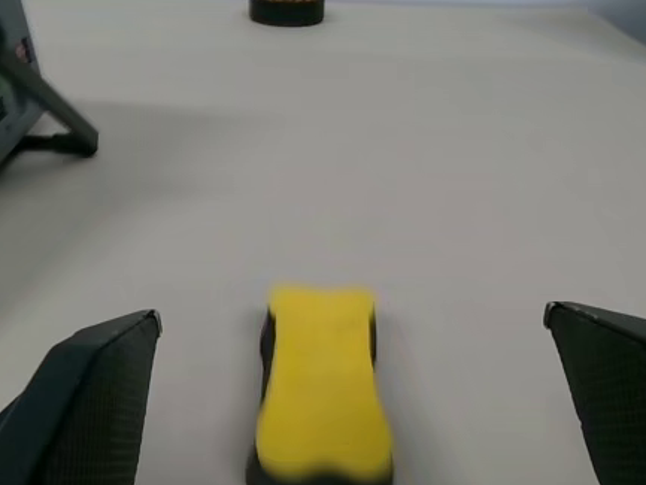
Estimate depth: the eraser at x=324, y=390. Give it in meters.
0.163 meters or so.
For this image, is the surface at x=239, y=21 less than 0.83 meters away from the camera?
Yes
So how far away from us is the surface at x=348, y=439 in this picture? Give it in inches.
5.9 inches, roughly.
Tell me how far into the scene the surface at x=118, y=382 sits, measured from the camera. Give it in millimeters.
I'd say 79 millimeters.
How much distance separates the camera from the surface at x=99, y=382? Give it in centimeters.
I'd estimate 7.2 centimeters.
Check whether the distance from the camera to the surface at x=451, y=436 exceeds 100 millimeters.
Yes
